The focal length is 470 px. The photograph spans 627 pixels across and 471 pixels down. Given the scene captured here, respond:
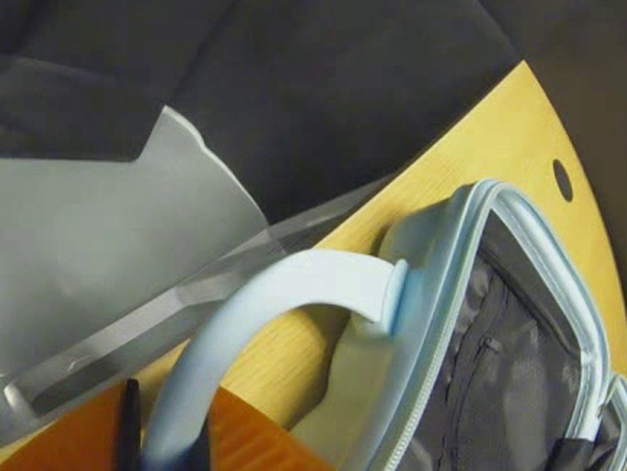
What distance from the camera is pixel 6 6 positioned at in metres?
0.408

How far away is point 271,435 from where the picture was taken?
0.111 meters

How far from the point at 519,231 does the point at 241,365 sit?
0.157 metres

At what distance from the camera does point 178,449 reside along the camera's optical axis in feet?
0.335

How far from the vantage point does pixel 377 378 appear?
0.149m

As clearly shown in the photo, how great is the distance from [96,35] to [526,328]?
2.131ft

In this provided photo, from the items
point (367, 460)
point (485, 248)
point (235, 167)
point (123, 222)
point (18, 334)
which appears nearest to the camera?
point (367, 460)

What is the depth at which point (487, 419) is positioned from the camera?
0.723 ft

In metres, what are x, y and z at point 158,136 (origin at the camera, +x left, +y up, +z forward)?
(0.330, 0.243, 0.939)

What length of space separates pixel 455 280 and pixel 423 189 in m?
0.137

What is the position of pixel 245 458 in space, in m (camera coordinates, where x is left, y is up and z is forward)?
(0.012, -0.061, 0.099)

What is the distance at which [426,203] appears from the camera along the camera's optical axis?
0.919 feet

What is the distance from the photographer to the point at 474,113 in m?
0.379

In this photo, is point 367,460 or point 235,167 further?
point 235,167

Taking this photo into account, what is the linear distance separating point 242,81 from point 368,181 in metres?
0.319

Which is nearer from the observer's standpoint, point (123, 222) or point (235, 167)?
point (123, 222)

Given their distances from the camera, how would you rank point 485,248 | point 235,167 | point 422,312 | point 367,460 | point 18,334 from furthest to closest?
point 235,167 > point 18,334 > point 485,248 > point 422,312 > point 367,460

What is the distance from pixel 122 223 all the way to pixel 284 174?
0.350 meters

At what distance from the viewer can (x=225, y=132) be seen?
3.108 ft

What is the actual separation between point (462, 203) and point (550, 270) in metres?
0.107

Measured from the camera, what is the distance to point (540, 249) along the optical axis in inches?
9.16

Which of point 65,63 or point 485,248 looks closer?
point 485,248

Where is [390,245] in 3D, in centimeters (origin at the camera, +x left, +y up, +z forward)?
(-3.6, -0.6, 21.6)
